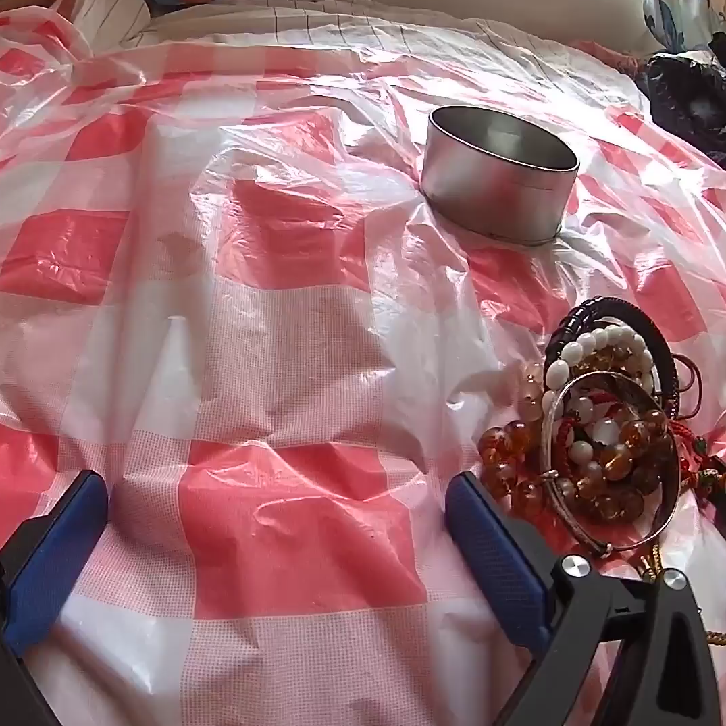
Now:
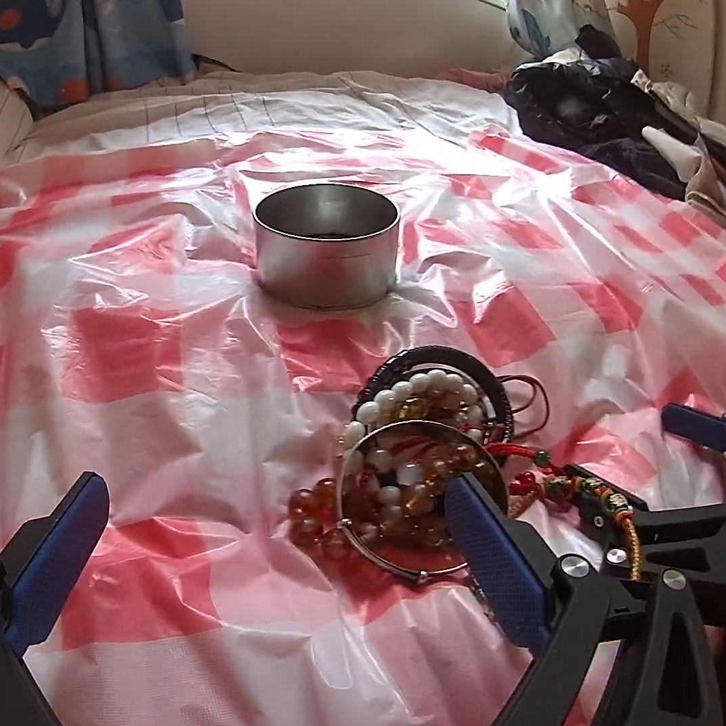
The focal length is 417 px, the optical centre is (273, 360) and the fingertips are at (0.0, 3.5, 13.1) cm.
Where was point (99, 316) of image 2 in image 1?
[264, 190]
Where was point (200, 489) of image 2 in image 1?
[388, 413]
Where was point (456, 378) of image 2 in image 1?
[640, 340]
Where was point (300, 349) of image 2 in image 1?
[484, 272]
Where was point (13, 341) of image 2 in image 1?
[144, 206]
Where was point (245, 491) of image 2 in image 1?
[428, 425]
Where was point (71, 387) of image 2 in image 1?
[228, 266]
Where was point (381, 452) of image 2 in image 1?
[585, 400]
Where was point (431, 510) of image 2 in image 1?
[624, 477]
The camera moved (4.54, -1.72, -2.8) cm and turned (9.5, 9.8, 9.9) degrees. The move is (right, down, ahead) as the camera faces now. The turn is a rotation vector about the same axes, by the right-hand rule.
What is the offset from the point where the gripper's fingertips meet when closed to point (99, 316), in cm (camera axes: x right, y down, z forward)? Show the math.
Same point in image 1: (264, 190)
Lens distortion: too large to triangulate
Depth by eye ≈ 19.6 cm
Right of the camera ≈ -8.7 cm
Down from the camera ≈ -2.2 cm
Offset = (right, down, depth) − fingertips = (-8.7, -2.2, 19.6) − (0.0, 3.5, 13.1) = (-8.7, -5.7, 6.5) cm
Between the fingers? no
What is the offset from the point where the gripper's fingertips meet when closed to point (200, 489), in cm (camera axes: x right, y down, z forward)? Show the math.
Same point in image 1: (388, 413)
Lens distortion: small
Corrected for the turn = (388, 413) rotated by (-9.5, -9.8, -9.9) degrees = (330, 467)
Parallax in x = 330 − 200 = 130 px
Pixels from centre = 330 − 273 = 57 px
Depth = (focal length × move right − pixels from centre × move ahead) ÷ parallax = (417 × 4.54 − 57 × (-2.8)) ÷ 130 = (1893.18 − (-159.6)) ÷ 130 = 2052.78 ÷ 130 = 15.8 cm
Right of the camera ≈ -2.9 cm
Down from the camera ≈ 5.1 cm
Offset = (right, down, depth) − fingertips = (-2.9, 5.1, 15.8) − (0.0, 3.5, 13.1) = (-2.9, 1.6, 2.7) cm
Between the fingers? no
